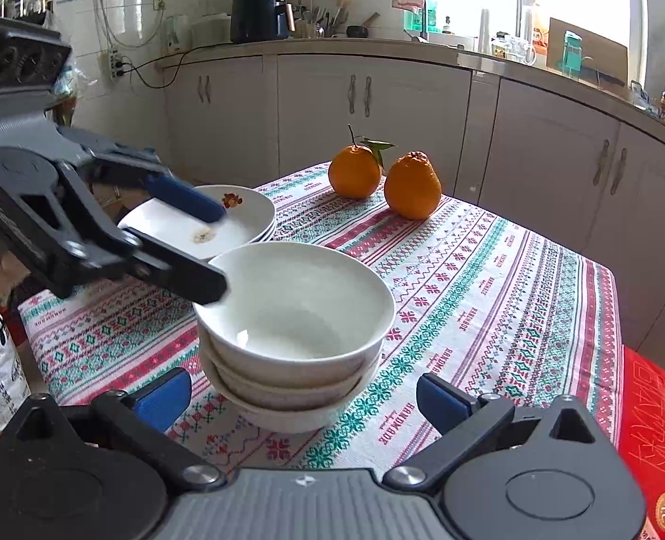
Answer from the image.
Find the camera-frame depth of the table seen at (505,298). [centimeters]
About 35.1 cm from the camera.

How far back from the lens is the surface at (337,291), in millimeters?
About 228 mm from the camera.

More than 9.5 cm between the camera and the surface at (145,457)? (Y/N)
N.

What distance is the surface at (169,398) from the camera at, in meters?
It's roughly 0.104 m from the lens.

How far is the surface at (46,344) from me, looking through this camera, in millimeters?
242 mm from the camera.

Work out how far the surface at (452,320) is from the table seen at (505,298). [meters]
Estimated: 0.086 m.

